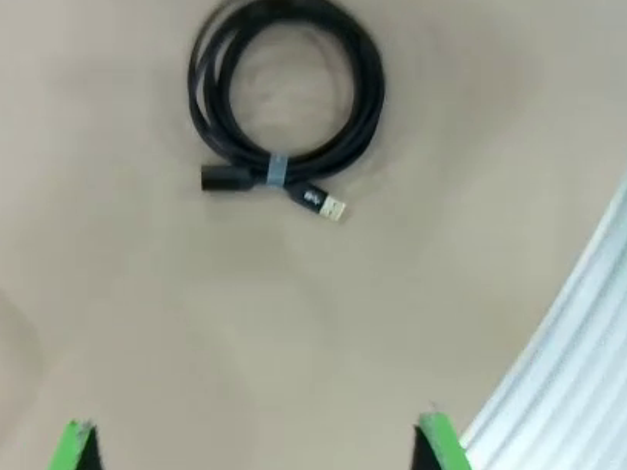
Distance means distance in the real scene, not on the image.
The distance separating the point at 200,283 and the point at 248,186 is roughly 0.068 metres.
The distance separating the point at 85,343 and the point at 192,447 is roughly 0.099 metres.
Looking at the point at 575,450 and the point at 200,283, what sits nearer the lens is the point at 200,283.
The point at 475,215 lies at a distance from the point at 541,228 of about 0.051 metres.
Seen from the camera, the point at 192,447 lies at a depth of 0.336 metres.
